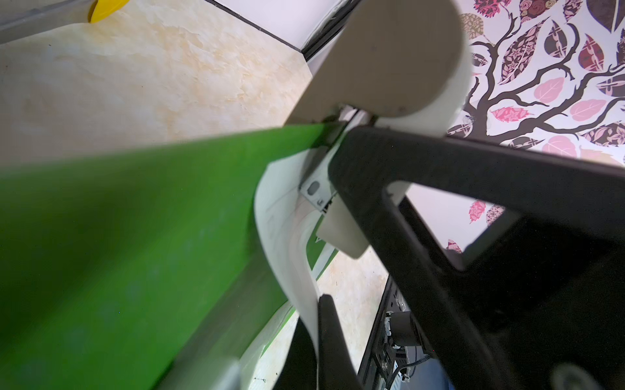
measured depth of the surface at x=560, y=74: 52.0 cm
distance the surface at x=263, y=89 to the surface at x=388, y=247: 48.8 cm
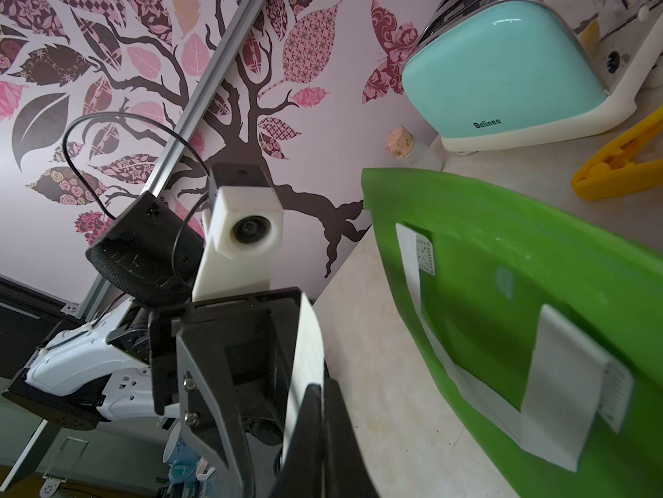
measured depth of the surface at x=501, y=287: 14.8 cm
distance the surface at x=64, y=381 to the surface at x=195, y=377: 34.2 cm
